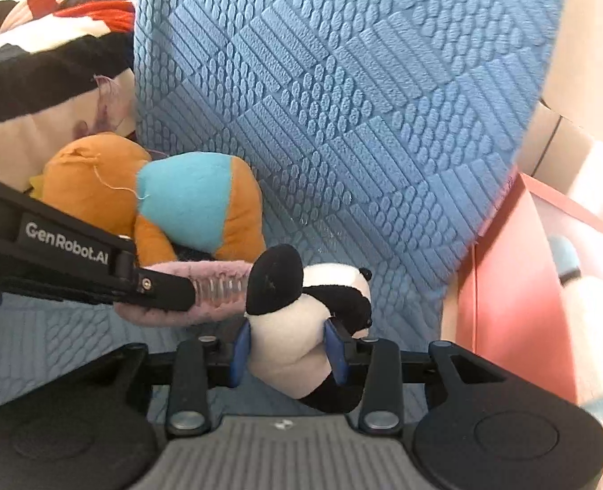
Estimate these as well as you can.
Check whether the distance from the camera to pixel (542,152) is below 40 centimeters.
yes

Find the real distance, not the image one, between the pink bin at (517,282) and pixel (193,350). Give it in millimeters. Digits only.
199

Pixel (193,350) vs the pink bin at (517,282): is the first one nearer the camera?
yes

